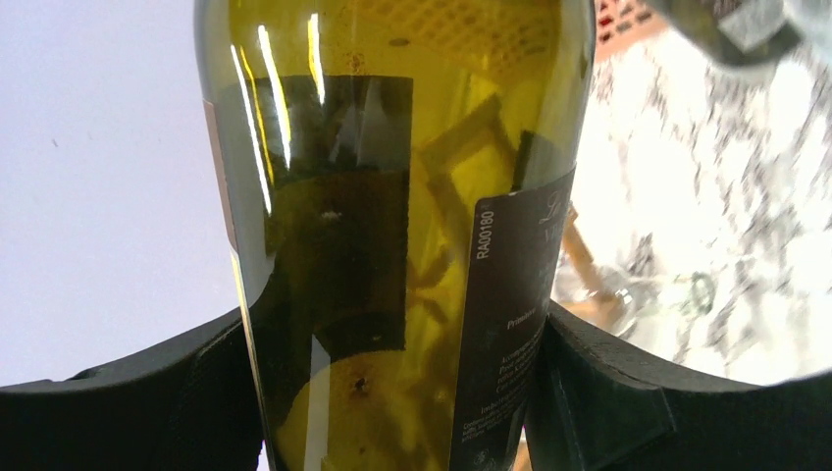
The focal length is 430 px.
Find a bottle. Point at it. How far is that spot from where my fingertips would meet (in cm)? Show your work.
Where the fingertips would meet: pixel (399, 294), depth: about 14.9 cm
Bottle: pixel (393, 108), depth: about 5.9 cm
Forward = object depth - fingertip depth = 5.9 - 14.9 = -9.0 cm
Right of the fingertips: about 0.4 cm
Down from the fingertips: about -3.7 cm
Distance = sqrt(forward^2 + right^2 + down^2) = sqrt((-9.0)^2 + 0.4^2 + (-3.7)^2) = 9.7 cm
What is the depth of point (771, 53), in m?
0.325
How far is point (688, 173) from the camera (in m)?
0.374
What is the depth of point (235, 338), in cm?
9.9
